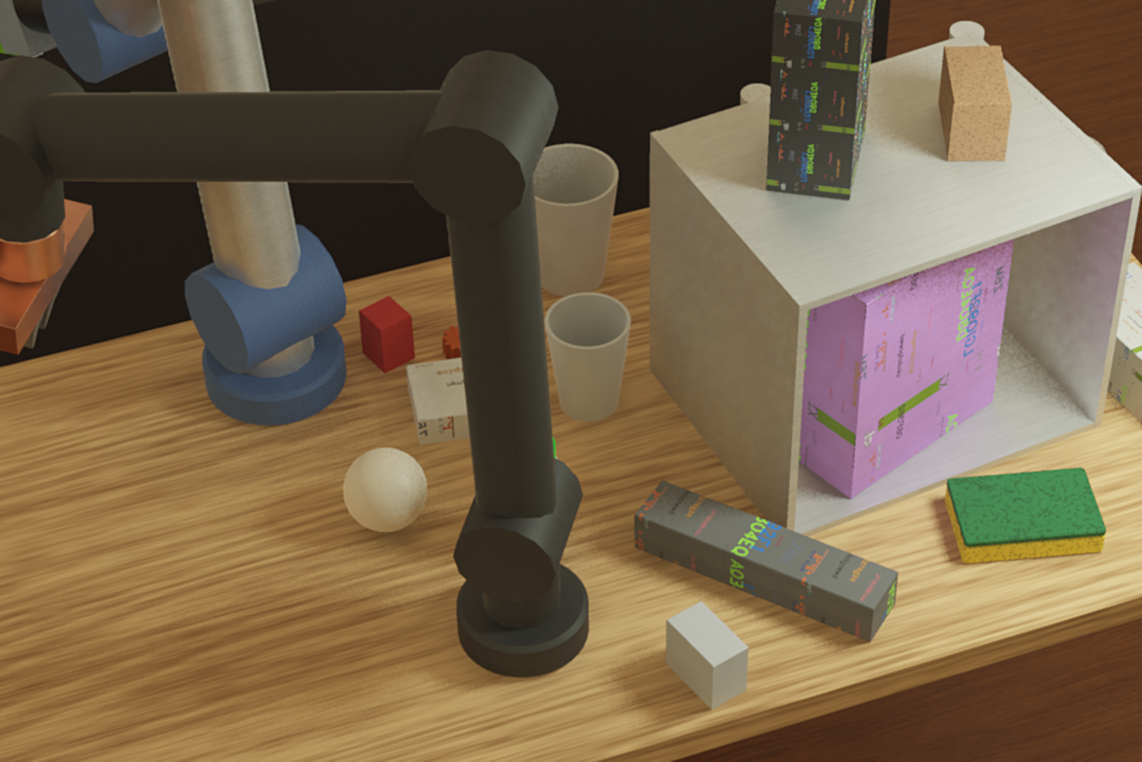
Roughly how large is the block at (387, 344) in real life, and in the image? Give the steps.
Actual size: about 6.0 cm
Opposite edges: (383, 299), (390, 369)
Size in the image = sqrt((390 - 383)^2 + (369 - 299)^2) = 70 px
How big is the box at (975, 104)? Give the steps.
Actual size: about 9.1 cm
Opposite edges: (975, 46), (975, 161)
Size in the image = 161 - 46 = 115 px
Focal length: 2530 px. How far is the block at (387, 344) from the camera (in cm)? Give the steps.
Distance from the camera = focal length * actual size / size in the image = 2530 * 6.0 / 70 = 216.9 cm
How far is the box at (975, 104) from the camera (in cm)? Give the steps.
Distance from the camera = focal length * actual size / size in the image = 2530 * 9.1 / 115 = 200.2 cm
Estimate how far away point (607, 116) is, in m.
2.616
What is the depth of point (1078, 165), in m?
1.946
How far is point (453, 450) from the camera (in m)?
2.085
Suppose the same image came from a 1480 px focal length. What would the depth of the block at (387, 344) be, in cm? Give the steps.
Distance from the camera = focal length * actual size / size in the image = 1480 * 6.0 / 70 = 126.9 cm
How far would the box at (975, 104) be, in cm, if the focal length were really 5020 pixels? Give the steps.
Distance from the camera = focal length * actual size / size in the image = 5020 * 9.1 / 115 = 397.2 cm
